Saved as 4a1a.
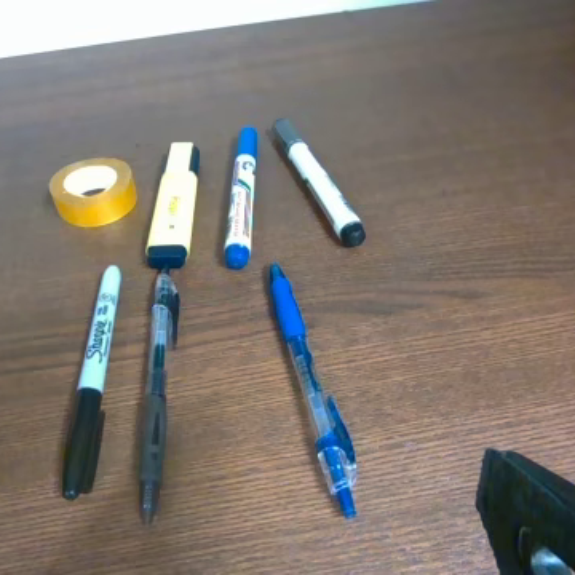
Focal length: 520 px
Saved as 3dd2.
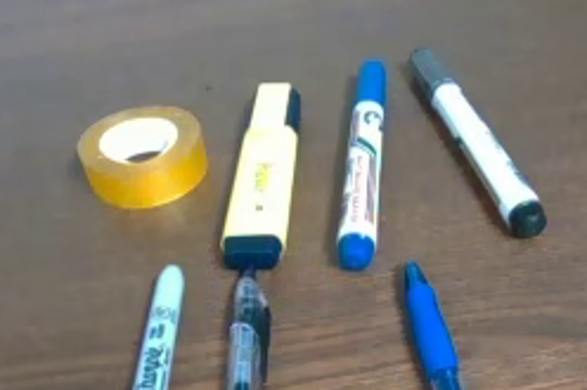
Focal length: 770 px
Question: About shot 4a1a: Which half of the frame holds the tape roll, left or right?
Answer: Left.

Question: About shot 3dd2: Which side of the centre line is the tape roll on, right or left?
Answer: Left.

